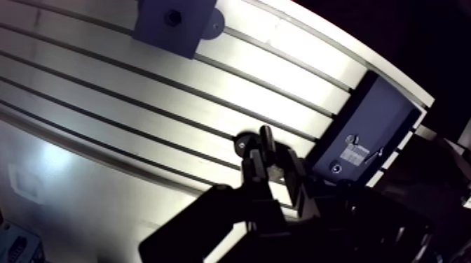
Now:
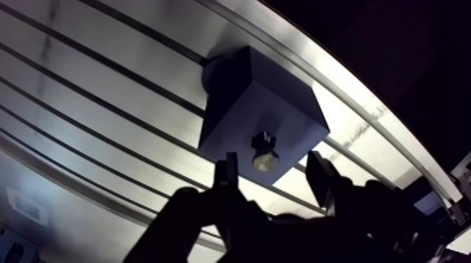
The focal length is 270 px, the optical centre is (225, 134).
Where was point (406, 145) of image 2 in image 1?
[331, 38]
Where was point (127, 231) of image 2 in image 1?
[111, 186]
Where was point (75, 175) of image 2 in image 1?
[63, 131]
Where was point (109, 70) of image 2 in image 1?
[82, 22]
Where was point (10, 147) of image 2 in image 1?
[11, 118]
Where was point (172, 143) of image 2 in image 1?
[130, 72]
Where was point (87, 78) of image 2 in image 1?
[68, 33]
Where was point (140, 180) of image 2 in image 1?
[113, 118]
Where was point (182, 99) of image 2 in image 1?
[132, 33]
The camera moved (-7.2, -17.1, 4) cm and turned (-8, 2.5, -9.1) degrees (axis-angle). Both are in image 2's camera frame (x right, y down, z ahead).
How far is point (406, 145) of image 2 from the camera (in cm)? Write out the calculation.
Same point in image 1: (331, 38)
Lens distortion: too large to triangulate
Depth by eye ≈ 28.5 cm
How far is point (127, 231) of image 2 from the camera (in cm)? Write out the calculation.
Same point in image 1: (111, 186)
Lens distortion: too large to triangulate
Depth by eye ≈ 41.9 cm
